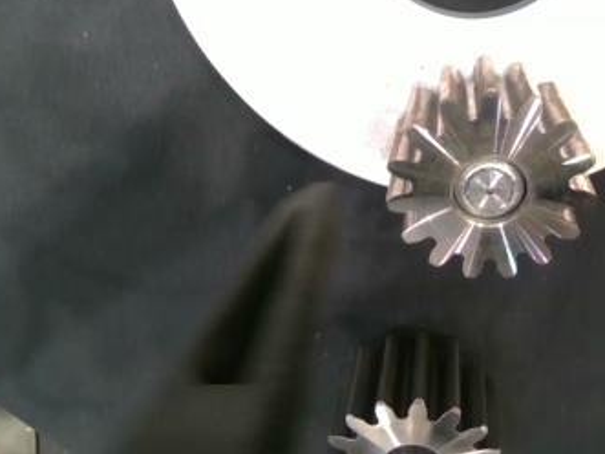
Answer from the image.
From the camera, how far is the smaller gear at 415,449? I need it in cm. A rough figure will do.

17 cm

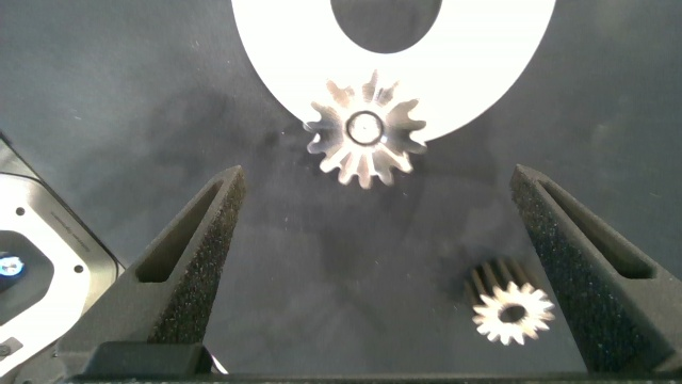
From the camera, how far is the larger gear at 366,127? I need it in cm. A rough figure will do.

13 cm

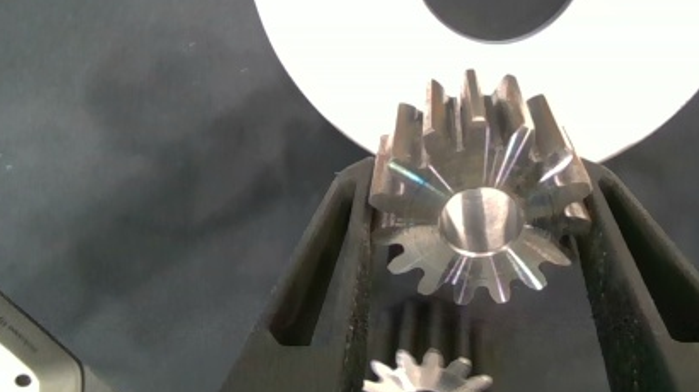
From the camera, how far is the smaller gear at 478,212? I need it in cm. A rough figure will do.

10 cm

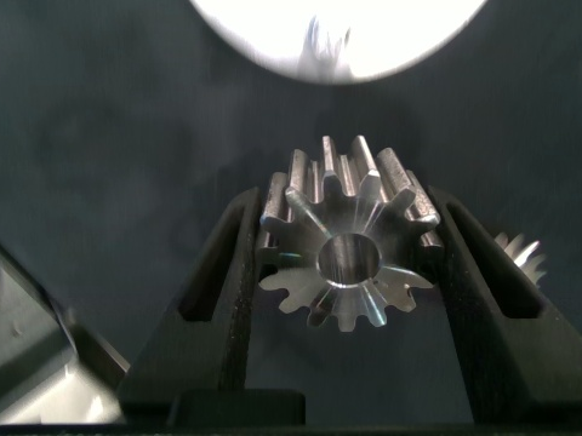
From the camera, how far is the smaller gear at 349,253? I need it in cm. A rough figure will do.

11 cm

